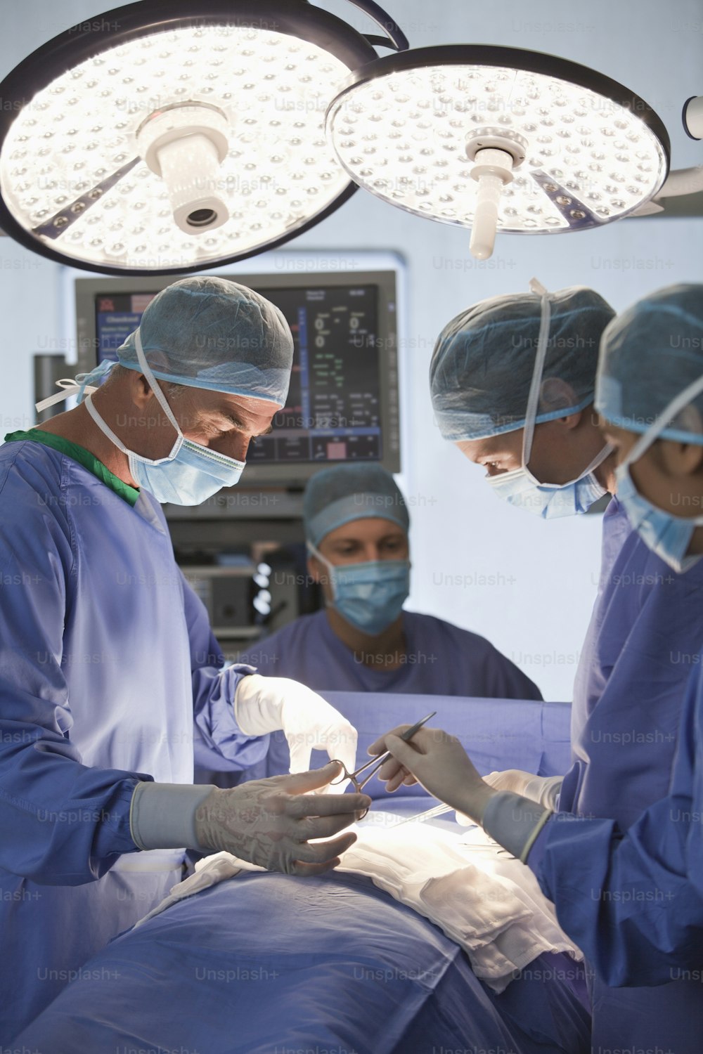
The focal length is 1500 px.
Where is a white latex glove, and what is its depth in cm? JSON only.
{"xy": [282, 822], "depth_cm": 178.7}
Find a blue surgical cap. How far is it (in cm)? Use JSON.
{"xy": [508, 362], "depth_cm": 193.3}
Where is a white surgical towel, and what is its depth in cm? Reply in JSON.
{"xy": [437, 892], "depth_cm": 191.1}
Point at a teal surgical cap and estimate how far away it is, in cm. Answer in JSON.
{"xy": [214, 339], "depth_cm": 199.8}
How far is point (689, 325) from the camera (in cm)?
159.3
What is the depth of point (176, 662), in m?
2.133
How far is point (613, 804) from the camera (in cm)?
175.1
